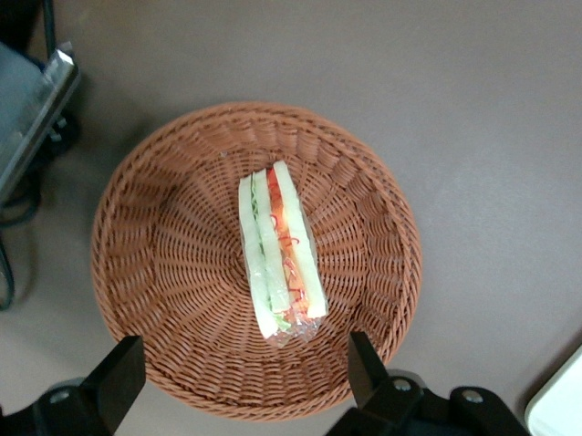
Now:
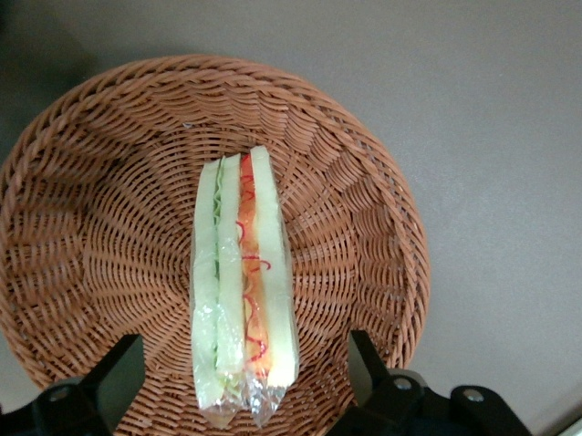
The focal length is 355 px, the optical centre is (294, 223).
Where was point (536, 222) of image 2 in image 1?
[504, 191]
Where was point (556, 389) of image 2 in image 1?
[549, 329]
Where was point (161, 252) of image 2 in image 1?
[213, 252]
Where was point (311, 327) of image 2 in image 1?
[336, 298]
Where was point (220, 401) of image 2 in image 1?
[276, 333]
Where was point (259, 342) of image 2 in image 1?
[298, 290]
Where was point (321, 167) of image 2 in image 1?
[327, 171]
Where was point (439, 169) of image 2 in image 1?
[418, 160]
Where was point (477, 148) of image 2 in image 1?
[445, 140]
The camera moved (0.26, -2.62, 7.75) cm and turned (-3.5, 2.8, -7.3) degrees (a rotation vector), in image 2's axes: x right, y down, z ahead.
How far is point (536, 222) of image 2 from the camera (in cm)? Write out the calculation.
Same point in image 1: (504, 191)
Lens distortion: small
Corrected for the turn = (504, 191) rotated by (3.5, -2.8, 7.3) degrees = (486, 196)
Shift in x = 486 - 536 = -50 px
Pixels from centre = 486 - 294 = 192 px
Depth = (focal length * move right - pixels from centre * move ahead) / shift = (355 * 0.26 - 192 * 7.75) / (-50) = (92.3 - 1488) / (-50) = -1395.7 / (-50) = 27.9 cm
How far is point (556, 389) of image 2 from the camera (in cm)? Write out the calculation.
Same point in image 1: (549, 329)
Lens distortion: small
Corrected for the turn = (549, 329) rotated by (3.5, -2.8, 7.3) degrees = (506, 332)
Shift in y = 332 - 389 = -57 px
Pixels from centre = 332 - 223 = 109 px
Depth = (focal length * move down - pixels from centre * move ahead) / shift = (355 * (-2.62) - 109 * 7.75) / (-57) = (-930.1 - 844.75) / (-57) = -1774.85 / (-57) = 31.1 cm
